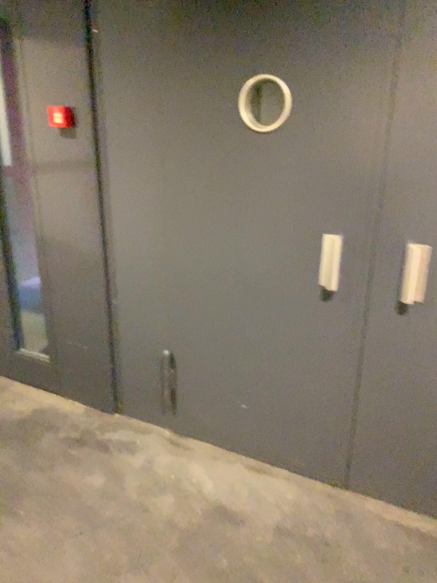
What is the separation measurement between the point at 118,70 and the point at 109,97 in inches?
4.7

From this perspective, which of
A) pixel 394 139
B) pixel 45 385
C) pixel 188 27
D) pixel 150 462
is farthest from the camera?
pixel 45 385

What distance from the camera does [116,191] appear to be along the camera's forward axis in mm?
2203

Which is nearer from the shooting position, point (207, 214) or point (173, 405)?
point (207, 214)

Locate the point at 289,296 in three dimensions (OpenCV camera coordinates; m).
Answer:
(0.29, 0.04, 1.96)

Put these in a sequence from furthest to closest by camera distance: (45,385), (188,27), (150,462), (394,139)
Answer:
(45,385) → (150,462) → (188,27) → (394,139)

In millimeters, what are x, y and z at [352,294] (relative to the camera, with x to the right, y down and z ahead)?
(508, 33, 1836)

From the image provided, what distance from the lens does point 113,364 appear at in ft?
8.30

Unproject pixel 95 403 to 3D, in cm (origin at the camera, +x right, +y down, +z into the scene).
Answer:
(-66, 64, 265)

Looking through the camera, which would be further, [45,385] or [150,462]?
[45,385]

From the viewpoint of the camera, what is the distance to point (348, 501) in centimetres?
202

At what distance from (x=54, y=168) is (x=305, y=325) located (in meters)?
1.37

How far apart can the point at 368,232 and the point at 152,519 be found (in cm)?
138

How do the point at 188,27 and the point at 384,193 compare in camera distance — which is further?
the point at 188,27

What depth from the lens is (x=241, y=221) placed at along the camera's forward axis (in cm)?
196

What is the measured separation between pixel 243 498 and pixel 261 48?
176cm

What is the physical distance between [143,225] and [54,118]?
63 cm

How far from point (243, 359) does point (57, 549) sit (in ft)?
3.33

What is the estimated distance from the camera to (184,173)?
202 cm

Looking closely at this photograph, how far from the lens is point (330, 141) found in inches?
67.3

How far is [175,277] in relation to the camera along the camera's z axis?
2197mm

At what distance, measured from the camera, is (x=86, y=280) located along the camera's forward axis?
2420 millimetres

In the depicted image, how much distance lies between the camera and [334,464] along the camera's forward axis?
2096 mm
